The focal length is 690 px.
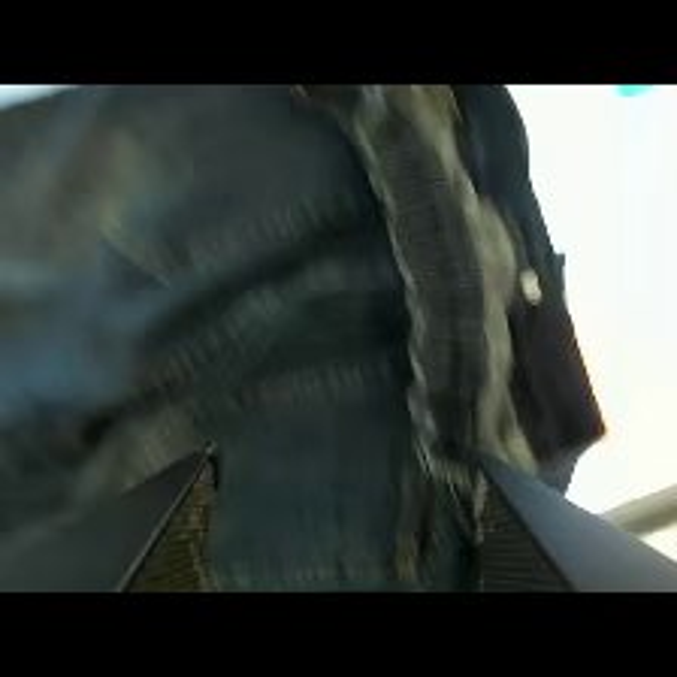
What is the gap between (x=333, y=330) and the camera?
0.376m

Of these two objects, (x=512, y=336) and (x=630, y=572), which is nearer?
(x=630, y=572)

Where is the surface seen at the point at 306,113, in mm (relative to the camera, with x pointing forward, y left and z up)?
(397, -7, 150)

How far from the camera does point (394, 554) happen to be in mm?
354

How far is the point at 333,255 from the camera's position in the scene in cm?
38.5

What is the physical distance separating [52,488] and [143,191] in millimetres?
179

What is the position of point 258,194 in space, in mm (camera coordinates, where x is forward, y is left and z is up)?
(397, 21, 104)

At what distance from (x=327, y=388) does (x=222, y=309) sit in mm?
75

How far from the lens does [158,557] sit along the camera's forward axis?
5.25 inches

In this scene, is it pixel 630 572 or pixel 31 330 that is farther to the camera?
pixel 31 330

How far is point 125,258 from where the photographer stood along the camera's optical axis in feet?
1.322

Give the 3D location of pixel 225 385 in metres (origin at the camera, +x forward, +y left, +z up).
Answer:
(0.380, 0.038, -0.005)

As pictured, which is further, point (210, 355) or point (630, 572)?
point (210, 355)

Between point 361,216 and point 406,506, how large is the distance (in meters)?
0.161

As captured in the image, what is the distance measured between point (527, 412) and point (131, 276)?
230 millimetres

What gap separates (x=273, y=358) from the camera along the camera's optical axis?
14.85 inches

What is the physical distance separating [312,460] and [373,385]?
0.051 metres

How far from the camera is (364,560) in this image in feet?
1.165

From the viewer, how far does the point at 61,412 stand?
0.393 m

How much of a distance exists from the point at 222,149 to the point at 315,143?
0.055 meters

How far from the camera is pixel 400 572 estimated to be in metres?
0.353
